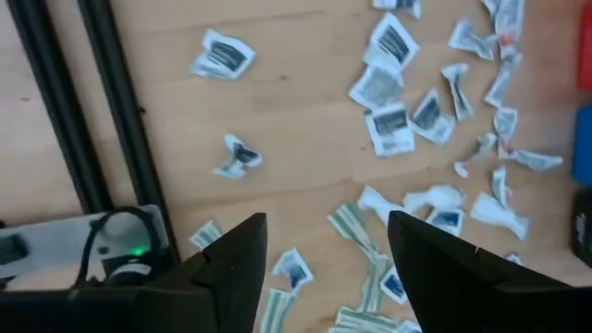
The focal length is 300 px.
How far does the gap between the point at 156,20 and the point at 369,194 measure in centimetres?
28.8

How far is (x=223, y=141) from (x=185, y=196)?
0.248 ft

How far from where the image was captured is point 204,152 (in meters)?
0.322

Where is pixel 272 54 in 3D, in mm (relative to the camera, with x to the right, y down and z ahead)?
(-27, -118, 306)

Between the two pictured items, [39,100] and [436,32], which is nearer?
[39,100]

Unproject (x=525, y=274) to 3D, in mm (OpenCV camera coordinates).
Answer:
(47, 22, 61)

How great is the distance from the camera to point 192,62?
29.9cm

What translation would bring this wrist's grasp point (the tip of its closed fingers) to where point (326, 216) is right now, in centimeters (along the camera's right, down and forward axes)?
(2.4, 3.7, 24.6)

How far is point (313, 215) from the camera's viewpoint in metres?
0.353

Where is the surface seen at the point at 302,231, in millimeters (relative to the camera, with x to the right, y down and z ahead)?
(4, 74, 356)

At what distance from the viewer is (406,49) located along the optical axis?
0.318 m

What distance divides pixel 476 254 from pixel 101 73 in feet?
1.066

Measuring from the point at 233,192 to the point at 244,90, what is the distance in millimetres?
113

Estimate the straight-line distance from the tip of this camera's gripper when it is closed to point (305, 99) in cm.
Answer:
23.1

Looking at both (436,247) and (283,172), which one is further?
(283,172)

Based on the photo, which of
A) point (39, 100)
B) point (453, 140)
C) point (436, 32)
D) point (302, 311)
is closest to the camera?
point (39, 100)

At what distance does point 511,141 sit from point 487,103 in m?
0.061

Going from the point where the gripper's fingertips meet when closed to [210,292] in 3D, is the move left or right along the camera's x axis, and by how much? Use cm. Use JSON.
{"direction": "left", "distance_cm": 2.7}

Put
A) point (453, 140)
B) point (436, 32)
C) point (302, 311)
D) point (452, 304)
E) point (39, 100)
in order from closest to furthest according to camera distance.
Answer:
point (452, 304) → point (39, 100) → point (436, 32) → point (453, 140) → point (302, 311)

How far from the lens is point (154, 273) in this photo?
28.5 cm

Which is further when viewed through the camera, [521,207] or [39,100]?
[521,207]

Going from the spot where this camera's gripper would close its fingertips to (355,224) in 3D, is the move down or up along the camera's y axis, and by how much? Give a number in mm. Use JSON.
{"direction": "down", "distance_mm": 46}

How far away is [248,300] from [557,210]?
47.0 cm

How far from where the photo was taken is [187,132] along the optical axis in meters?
0.315

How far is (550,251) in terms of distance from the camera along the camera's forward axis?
404 mm

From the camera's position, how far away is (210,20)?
0.292m

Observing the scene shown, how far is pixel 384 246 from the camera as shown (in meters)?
0.372
